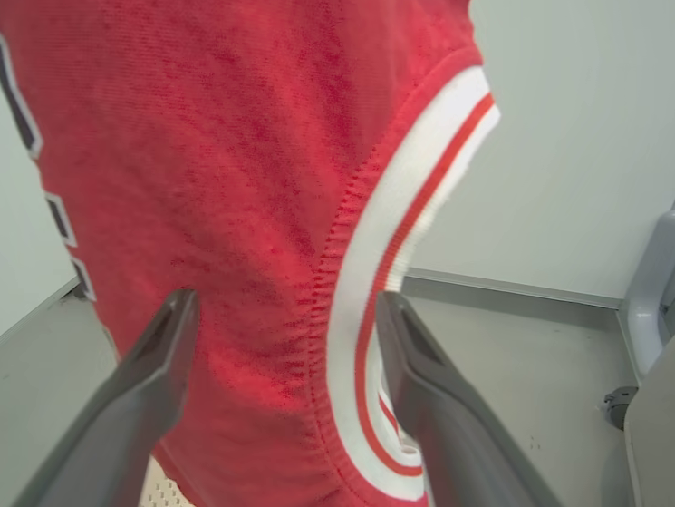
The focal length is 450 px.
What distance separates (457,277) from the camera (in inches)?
30.59

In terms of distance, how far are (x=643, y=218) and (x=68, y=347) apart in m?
0.92

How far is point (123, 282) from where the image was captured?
11.2cm

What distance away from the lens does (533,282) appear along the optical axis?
2.446 feet

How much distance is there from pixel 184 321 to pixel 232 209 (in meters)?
0.03

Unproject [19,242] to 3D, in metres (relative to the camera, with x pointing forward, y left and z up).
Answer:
(0.649, 0.512, 0.019)

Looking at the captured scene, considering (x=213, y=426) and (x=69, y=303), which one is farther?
(x=69, y=303)

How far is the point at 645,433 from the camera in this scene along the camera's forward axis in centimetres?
44.8

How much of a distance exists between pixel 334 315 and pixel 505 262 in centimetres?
67.4

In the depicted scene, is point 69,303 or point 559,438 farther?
point 69,303

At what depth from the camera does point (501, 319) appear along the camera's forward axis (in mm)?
795

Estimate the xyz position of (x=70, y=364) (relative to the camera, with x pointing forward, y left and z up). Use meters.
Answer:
(0.708, 0.462, -0.193)

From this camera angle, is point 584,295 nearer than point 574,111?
No

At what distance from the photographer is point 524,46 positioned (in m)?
0.58

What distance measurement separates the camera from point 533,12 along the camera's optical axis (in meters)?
0.56

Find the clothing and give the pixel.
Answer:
(235, 123)

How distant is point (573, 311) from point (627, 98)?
1.190 ft

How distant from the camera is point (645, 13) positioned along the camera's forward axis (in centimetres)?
53.8
